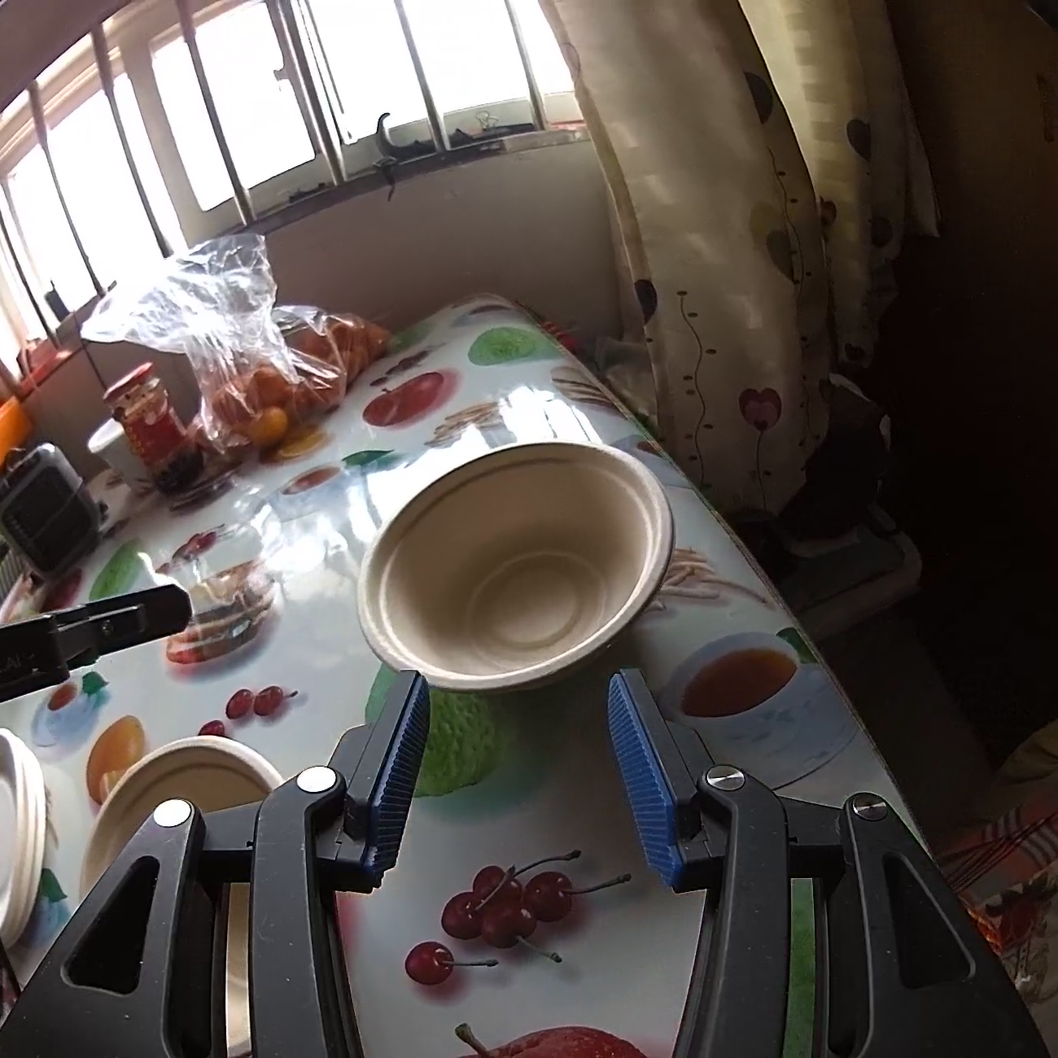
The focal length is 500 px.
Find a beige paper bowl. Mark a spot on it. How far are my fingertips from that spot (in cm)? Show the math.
Where the fingertips would meet: pixel (518, 691), depth ≈ 12.9 cm
Beige paper bowl: pixel (517, 562), depth ≈ 24.9 cm
Ahead = object depth − fingertip depth = 24.9 − 12.9 = 12.0 cm
Right of the fingertips ≈ 0.0 cm
Down from the fingertips ≈ -3.2 cm
Straight-line distance = √(ahead² + right² + down²) = √(12.0² + 0.0² + (-3.2)²) = 12.4 cm
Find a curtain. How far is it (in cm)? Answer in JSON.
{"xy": [745, 245], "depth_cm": 33.8}
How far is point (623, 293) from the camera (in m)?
0.631
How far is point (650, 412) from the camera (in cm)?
54.3
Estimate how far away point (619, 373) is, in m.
0.644
